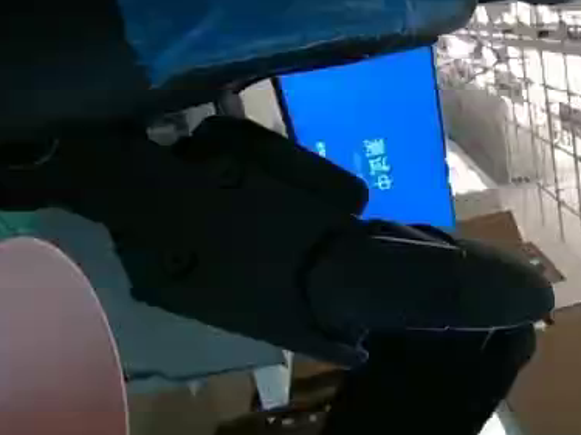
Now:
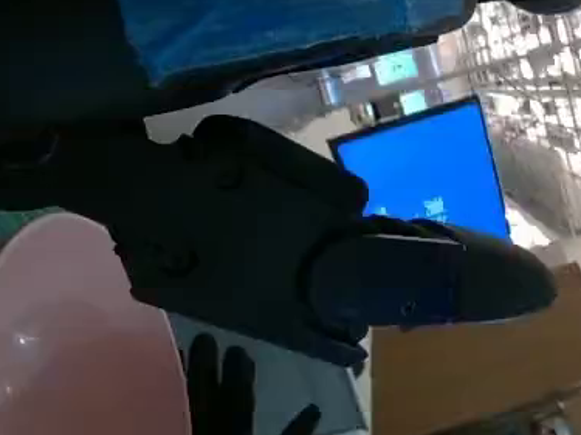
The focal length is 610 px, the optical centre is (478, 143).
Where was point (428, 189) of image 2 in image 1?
[369, 129]
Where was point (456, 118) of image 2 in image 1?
[406, 59]
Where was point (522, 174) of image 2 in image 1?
[467, 119]
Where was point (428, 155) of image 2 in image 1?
[373, 94]
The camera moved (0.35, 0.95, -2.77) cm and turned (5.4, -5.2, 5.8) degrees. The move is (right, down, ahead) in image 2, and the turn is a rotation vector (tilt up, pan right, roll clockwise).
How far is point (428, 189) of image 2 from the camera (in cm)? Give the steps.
In image 1: (369, 129)
Lens distortion: small
With the camera's turn undone = (369, 129) rotated by (-5.4, 5.2, -5.8) degrees = (427, 195)
Shift in y = 195 − 189 = 6 px, too small to triangulate
Depth by eye ≈ 147.3 cm
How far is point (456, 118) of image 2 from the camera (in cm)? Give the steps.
In image 1: (406, 59)
Lens distortion: small
With the camera's turn undone = (406, 59) rotated by (-5.4, 5.2, -5.8) degrees = (457, 122)
Shift in y = 122 − 118 = 4 px, too small to triangulate
Depth by eye ≈ 146.1 cm
